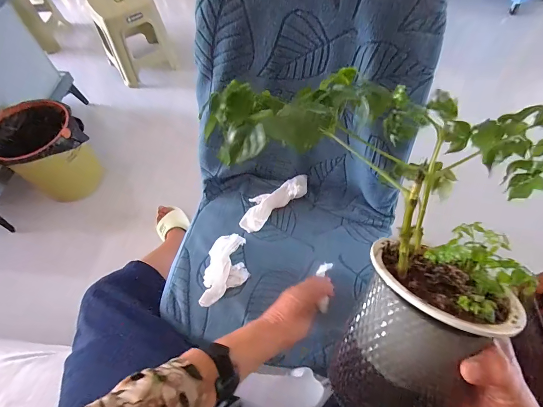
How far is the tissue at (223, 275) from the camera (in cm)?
53.8
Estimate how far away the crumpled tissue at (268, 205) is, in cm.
60.5
